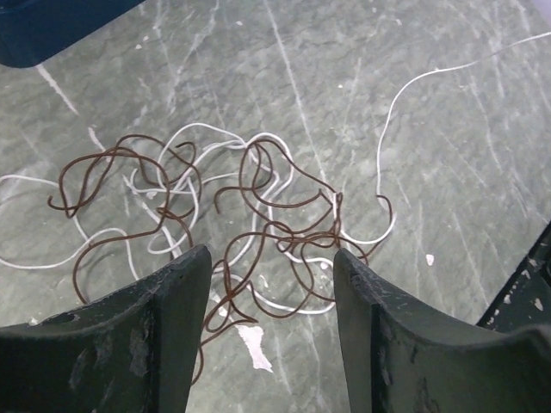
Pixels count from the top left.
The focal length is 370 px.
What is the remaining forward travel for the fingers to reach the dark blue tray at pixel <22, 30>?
Roughly 6 inches ahead of the tips.

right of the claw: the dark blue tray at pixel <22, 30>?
no

